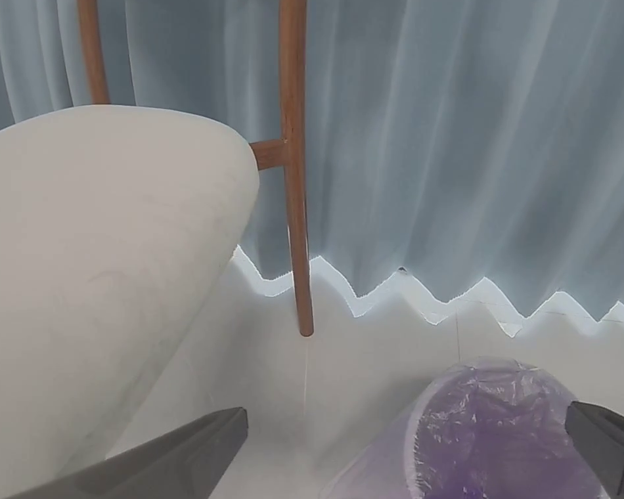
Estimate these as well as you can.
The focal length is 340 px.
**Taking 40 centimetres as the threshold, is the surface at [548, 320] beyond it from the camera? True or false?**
True

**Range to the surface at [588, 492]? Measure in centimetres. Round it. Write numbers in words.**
Twenty-two centimetres

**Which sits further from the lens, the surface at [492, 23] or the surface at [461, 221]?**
The surface at [461, 221]

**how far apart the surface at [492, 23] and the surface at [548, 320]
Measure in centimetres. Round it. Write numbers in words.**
Sixty-seven centimetres

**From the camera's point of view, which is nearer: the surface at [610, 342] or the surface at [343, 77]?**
The surface at [343, 77]

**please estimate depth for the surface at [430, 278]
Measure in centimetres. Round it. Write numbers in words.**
Sixty-eight centimetres

